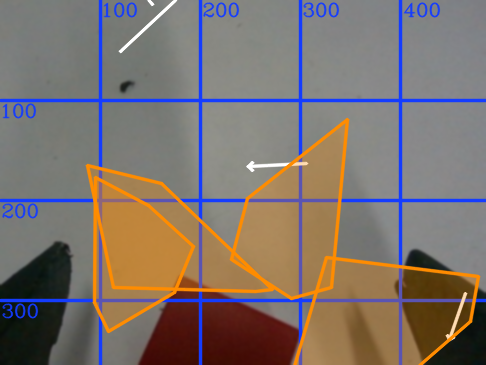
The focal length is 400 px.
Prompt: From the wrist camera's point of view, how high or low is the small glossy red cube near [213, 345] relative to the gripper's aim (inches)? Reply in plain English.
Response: To bring the jaws onto the small glossy red cube near [213, 345] vertically in the wrist view, the gripper should travel 0.4 inches down.

